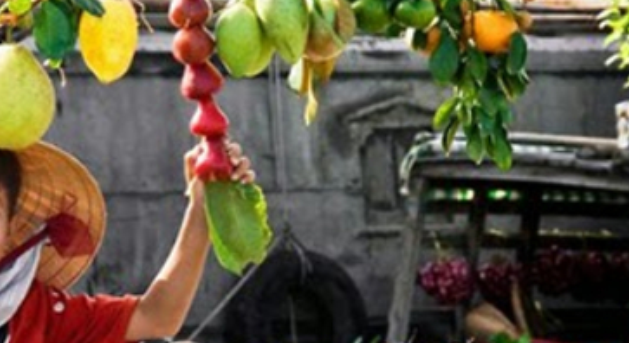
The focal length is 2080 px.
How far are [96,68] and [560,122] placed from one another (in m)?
8.38

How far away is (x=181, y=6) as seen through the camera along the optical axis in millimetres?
3387

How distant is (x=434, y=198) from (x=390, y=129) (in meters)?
1.10

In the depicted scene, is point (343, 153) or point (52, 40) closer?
point (52, 40)

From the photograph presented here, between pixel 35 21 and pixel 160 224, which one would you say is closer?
pixel 35 21

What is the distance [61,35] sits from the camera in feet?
10.3

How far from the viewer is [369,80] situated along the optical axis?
435 inches

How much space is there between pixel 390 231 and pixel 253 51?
25.6ft

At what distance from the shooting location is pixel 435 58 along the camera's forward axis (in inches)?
143

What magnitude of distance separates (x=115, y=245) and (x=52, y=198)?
6293 mm

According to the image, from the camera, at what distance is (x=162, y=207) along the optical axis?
34.9 feet

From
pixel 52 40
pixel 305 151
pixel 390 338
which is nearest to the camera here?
pixel 52 40

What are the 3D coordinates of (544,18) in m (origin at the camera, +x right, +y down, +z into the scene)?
(1.25, -0.83, 11.40)

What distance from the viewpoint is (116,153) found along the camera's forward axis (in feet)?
34.6

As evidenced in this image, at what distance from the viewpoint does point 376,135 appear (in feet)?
36.5

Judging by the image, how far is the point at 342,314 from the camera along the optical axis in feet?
34.8

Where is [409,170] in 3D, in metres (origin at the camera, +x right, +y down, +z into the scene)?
(0.41, 0.00, 9.13)

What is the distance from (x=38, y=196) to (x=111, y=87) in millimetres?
6368

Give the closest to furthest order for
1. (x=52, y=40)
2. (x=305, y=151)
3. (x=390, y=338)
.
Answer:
1. (x=52, y=40)
2. (x=390, y=338)
3. (x=305, y=151)

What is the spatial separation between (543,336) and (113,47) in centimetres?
681

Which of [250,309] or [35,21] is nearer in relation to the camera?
[35,21]

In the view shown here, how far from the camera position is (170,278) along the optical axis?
13.0 ft

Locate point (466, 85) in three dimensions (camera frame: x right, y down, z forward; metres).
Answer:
(0.27, -0.15, 3.69)
